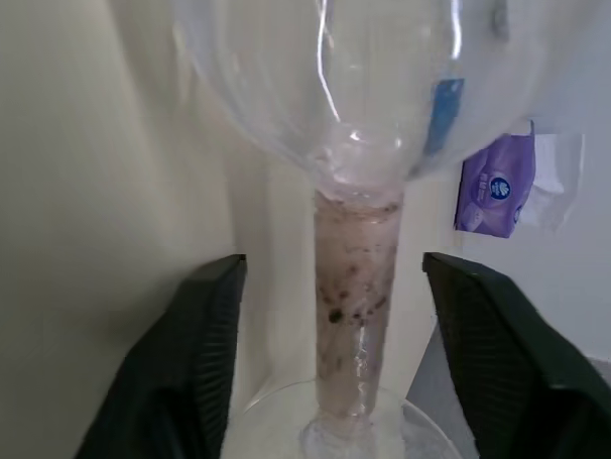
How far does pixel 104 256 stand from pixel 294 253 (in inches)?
2.67

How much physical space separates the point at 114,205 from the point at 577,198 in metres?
0.516

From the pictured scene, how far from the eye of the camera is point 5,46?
52 millimetres

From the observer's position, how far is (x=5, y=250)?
0.191 ft

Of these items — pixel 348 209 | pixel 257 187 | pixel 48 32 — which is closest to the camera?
pixel 48 32

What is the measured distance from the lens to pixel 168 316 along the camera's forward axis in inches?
3.04

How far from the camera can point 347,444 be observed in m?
0.104

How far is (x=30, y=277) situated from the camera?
0.202ft

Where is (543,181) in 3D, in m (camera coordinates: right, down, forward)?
(0.270, -0.055, 0.451)

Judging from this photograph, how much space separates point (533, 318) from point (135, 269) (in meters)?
0.072

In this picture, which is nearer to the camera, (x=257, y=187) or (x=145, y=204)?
(x=145, y=204)

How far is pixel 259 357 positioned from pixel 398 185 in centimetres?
7.3

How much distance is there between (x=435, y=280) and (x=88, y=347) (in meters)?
0.081

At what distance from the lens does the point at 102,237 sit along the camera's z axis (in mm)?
68

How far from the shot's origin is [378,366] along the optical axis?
0.309ft

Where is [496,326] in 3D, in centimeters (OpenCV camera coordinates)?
(3.4, 1.7, 7.0)

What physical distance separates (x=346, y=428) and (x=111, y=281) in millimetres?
68

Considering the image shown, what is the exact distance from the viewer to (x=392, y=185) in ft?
0.256

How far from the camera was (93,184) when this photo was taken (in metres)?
0.065

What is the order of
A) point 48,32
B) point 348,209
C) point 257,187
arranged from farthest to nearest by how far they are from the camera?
1. point 257,187
2. point 348,209
3. point 48,32

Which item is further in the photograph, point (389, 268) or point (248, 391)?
point (248, 391)

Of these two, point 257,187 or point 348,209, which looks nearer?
point 348,209

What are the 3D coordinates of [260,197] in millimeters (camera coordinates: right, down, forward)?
(-12, -9, 108)
